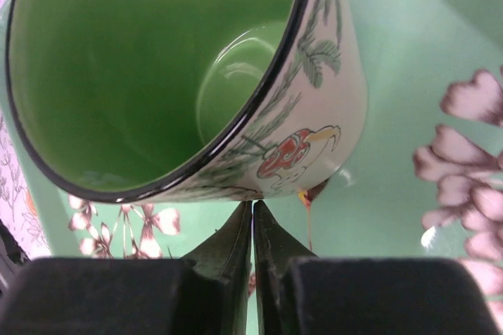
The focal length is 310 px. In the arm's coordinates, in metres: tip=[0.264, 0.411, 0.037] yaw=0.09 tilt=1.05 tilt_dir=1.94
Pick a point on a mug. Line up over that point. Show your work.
Mug: at (189, 98)
Going straight down, the gripper lands at: (251, 206)
Gap right in the picture: about -0.038 m
Gap up in the picture: about 0.061 m
Picture right, in the arm's axes = (cos(yaw), sin(yaw)) = (cos(0.09), sin(0.09)) = (0.996, 0.090)
Picture up, in the arm's axes = (-sin(yaw), cos(yaw)) = (-0.090, 0.996)
Move = gap right * picture right + gap up * picture up = -0.038 * (0.996, 0.090) + 0.061 * (-0.090, 0.996) = (-0.043, 0.057) m
New position = tip + move = (0.264, 0.411) + (-0.043, 0.057) = (0.221, 0.468) m
Length of the move = sqrt((-0.043)^2 + 0.057^2) = 0.071 m
Lined up to begin with (within 0.02 m)? 0.071 >= 0.02, so no
